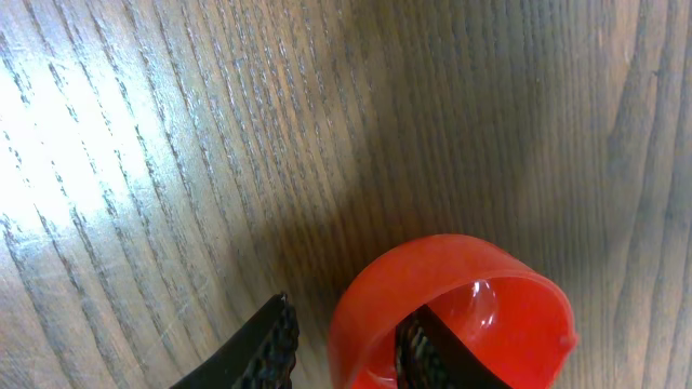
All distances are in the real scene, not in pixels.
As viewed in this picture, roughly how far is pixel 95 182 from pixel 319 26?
0.07 meters

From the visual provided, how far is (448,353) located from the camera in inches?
2.57

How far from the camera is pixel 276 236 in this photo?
3.84 inches

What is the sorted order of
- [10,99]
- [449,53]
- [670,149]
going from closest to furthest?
[10,99]
[449,53]
[670,149]

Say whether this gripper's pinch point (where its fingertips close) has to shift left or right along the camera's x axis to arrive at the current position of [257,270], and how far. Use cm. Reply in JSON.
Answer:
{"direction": "left", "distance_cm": 2.5}

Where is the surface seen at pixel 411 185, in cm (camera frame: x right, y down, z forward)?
(1.8, -0.3, 10.5)

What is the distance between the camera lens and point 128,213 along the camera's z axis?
0.283 feet

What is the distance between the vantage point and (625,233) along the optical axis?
13.3cm

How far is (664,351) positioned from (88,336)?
0.736ft

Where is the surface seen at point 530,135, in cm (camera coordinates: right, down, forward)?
(5.8, -1.9, 11.2)

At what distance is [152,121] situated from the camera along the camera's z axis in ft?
0.27

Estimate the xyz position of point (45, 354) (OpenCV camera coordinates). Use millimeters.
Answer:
(-78, 41, 90)

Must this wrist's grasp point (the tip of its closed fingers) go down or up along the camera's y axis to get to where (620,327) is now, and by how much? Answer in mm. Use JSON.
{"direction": "down", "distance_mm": 22}

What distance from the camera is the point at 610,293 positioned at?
0.14m

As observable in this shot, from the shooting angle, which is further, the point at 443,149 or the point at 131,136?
the point at 443,149

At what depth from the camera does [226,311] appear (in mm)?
99

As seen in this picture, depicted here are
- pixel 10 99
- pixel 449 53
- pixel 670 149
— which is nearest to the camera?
pixel 10 99

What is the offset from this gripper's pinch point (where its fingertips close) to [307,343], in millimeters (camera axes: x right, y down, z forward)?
(-12, 12, 13)

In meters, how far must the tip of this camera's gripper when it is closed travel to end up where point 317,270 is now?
0.02

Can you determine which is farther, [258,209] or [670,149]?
[670,149]

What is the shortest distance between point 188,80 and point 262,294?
60 mm

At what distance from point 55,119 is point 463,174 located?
0.11 metres

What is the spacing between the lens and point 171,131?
0.277 feet

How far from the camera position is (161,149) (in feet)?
0.28

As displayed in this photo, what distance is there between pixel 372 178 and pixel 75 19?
0.08 metres

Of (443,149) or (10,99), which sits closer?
(10,99)

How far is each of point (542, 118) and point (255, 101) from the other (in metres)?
0.09
